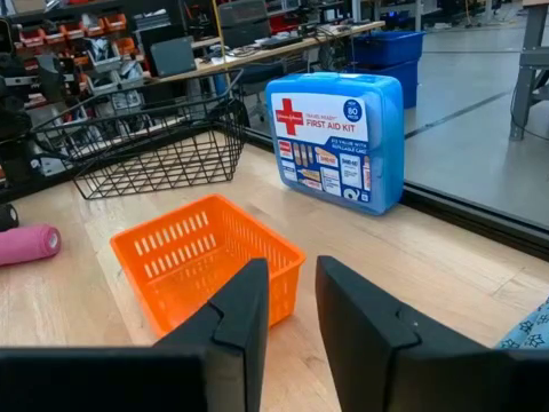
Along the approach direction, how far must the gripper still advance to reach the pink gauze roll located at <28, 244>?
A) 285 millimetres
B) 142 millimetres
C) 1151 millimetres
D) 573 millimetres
A)
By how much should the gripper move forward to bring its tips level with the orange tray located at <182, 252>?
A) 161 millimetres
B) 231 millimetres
B)
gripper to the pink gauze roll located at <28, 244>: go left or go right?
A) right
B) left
B)
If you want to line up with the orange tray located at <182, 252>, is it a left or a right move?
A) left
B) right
A)
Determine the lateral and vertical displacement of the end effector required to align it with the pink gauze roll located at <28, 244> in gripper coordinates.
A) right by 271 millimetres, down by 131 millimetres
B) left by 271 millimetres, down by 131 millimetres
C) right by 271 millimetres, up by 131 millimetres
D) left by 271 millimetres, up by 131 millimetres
B)
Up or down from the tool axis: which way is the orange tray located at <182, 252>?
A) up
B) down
B)
